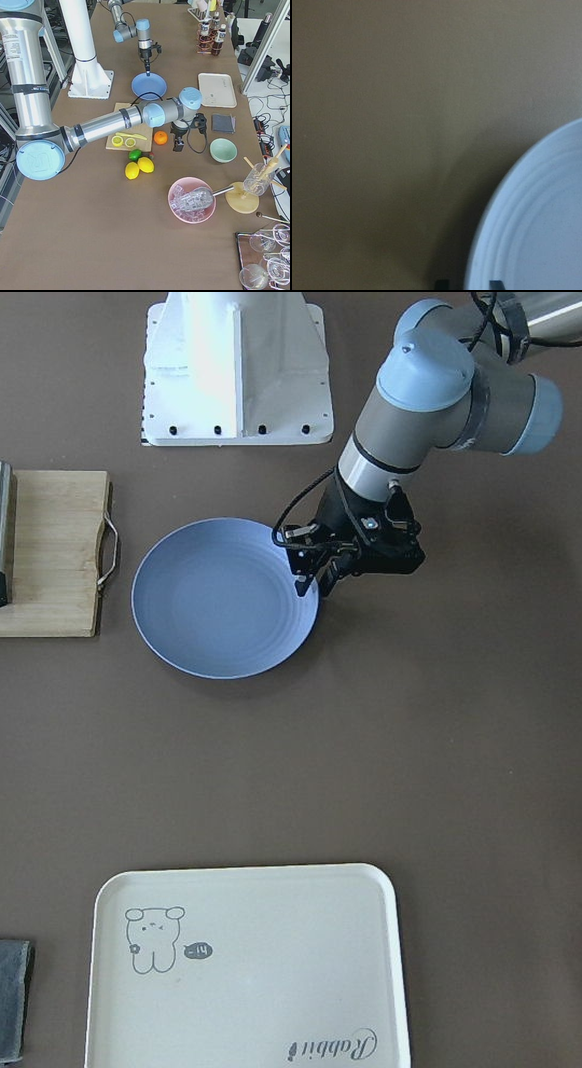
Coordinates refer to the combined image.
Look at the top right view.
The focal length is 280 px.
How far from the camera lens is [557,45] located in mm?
204

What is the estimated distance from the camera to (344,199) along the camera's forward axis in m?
0.16

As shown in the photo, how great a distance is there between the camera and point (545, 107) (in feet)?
0.65

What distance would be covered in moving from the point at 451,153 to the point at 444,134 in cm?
1.3

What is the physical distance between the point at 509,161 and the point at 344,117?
0.11 meters

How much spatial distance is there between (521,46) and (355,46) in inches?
4.40

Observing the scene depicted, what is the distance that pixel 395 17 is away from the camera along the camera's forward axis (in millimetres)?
174

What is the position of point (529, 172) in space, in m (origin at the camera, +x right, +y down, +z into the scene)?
(0.060, 0.018, 0.180)

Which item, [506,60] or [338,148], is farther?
[506,60]

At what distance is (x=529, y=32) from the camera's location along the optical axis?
19.9 cm

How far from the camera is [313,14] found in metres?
0.16

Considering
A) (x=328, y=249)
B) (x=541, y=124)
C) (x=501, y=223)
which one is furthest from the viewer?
(x=541, y=124)

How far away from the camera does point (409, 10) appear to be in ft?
0.58

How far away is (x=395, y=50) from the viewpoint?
172mm

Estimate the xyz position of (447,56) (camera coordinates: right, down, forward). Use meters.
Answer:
(0.007, -0.057, 0.180)

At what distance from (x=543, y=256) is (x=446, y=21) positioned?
0.17 metres

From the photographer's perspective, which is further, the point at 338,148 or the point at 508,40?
the point at 508,40
